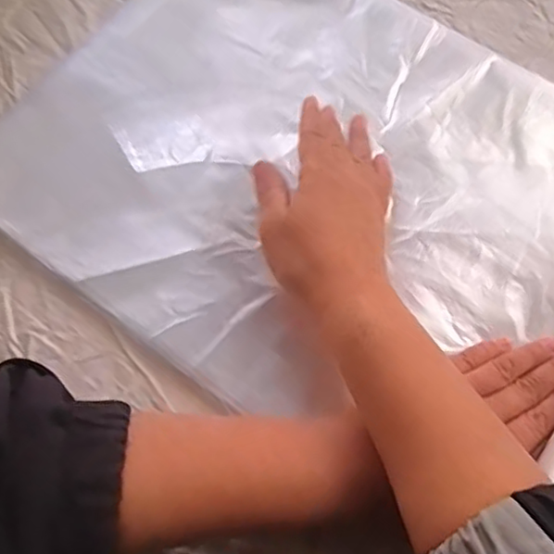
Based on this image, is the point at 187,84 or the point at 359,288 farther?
the point at 187,84

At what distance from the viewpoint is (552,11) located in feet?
1.451

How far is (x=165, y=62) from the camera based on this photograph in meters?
0.437

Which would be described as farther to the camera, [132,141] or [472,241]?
[132,141]

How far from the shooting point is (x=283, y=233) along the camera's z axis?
0.334m

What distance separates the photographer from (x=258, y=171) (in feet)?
1.224

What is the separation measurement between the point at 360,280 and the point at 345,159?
0.092 metres

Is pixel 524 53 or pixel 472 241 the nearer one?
pixel 472 241

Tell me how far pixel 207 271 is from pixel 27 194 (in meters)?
0.128

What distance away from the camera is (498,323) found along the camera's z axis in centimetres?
36.4

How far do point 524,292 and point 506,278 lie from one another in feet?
0.045

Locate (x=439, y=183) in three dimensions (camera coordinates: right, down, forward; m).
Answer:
(0.106, -0.060, 0.394)

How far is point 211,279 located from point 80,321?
0.084 meters

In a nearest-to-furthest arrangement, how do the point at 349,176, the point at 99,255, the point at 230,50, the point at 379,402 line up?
the point at 379,402 < the point at 349,176 < the point at 99,255 < the point at 230,50

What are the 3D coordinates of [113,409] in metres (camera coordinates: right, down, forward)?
(-0.075, 0.061, 0.305)

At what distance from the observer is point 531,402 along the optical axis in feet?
1.108

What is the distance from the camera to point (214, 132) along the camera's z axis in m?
0.414

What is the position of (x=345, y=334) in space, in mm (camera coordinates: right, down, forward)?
(33, 27, 300)

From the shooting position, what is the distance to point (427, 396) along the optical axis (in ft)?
0.880

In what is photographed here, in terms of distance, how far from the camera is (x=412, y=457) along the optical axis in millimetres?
263

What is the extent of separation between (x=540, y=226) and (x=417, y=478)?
0.193m

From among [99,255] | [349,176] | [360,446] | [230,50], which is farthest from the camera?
[230,50]

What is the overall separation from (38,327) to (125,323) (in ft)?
0.181
